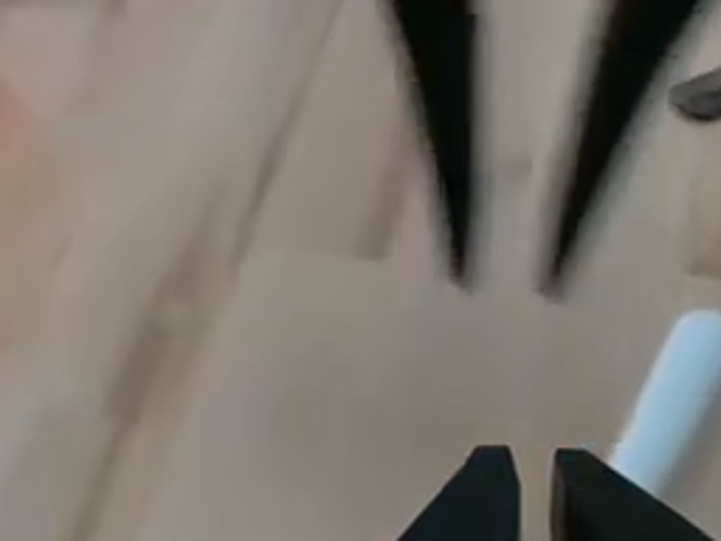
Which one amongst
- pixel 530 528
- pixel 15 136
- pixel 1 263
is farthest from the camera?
pixel 15 136

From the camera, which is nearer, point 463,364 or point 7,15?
point 463,364

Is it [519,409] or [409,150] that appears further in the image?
[409,150]

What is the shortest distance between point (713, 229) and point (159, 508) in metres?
0.180

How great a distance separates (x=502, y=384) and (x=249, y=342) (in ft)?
0.240

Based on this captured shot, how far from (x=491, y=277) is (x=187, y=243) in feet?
0.307

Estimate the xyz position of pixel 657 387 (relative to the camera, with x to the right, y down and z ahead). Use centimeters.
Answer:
(8.1, 3.2, 24.1)

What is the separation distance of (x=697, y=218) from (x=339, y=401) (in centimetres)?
12.4

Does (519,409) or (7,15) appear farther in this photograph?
(7,15)

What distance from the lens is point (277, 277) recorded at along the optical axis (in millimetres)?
276

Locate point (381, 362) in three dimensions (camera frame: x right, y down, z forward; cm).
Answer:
(0.6, 2.6, 25.7)

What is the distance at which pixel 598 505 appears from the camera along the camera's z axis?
84 mm

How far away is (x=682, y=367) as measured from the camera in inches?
9.58

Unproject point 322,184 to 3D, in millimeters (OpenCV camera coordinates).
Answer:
(-11, -27, 296)

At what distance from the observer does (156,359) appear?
10.40 inches

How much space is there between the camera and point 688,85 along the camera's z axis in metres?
0.305

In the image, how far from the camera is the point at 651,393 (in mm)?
240

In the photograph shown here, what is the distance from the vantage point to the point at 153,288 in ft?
0.912

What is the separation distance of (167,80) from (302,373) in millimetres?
129

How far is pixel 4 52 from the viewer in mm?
343

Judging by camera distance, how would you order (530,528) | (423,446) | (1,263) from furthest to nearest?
(1,263) → (423,446) → (530,528)

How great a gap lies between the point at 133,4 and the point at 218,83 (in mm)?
55

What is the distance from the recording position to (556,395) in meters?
0.245
